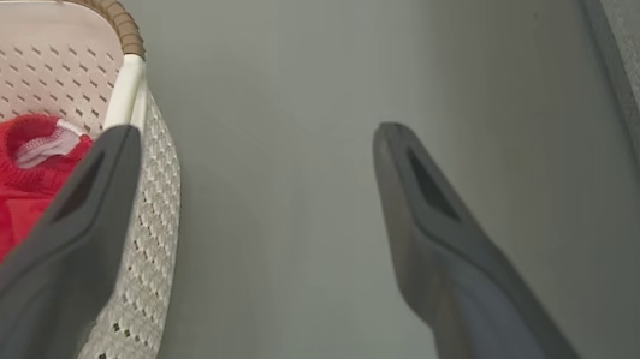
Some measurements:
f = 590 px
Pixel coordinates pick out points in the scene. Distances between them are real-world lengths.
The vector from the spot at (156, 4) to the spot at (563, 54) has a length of 31.8 cm.
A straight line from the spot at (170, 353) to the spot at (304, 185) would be 13.5 cm long.
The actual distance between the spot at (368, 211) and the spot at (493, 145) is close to 9.2 cm.
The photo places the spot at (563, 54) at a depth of 41.5 cm.
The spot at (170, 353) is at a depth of 36.7 cm.
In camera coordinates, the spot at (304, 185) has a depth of 40.1 cm.
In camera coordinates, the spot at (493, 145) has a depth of 39.5 cm.
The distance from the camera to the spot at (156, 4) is 48.3 cm.
